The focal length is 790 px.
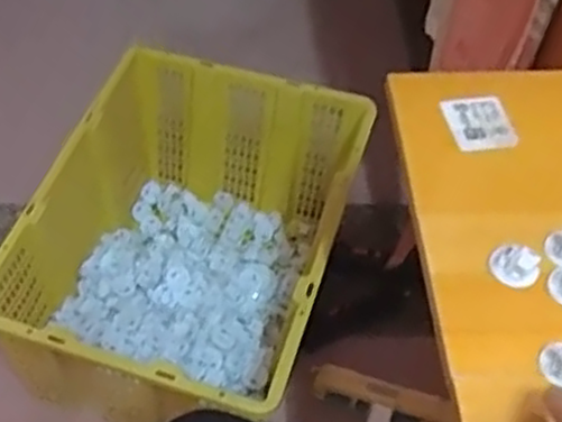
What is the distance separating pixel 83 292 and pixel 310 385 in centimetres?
32.2

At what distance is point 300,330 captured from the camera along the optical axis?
83.4 cm

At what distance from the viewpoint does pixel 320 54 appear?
5.380 feet

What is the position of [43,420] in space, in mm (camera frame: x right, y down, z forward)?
(-310, 273, 989)

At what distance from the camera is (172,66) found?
1.11 m

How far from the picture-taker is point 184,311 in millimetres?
1007

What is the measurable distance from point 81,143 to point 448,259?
1.837 ft

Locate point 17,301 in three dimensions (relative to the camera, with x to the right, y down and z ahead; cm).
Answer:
(-31.1, 10.7, 89.9)

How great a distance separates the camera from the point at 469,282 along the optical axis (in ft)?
1.87

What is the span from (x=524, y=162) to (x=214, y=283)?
1.647ft

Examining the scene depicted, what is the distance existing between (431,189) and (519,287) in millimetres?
103

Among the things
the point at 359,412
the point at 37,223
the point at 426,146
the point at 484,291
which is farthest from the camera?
the point at 359,412

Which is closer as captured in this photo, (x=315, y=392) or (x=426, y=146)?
(x=426, y=146)

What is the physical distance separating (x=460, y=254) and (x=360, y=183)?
0.64 meters

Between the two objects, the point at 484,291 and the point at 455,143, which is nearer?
the point at 484,291

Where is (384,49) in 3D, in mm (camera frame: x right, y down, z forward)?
(195, -311, 1590)

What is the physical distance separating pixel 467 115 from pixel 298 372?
492 mm

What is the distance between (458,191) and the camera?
2.070 feet

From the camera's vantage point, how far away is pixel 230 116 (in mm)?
1156

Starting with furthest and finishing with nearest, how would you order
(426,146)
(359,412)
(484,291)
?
(359,412) > (426,146) > (484,291)

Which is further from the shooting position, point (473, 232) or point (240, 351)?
point (240, 351)

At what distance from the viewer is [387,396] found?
100.8 cm

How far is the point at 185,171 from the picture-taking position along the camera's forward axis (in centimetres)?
123.0
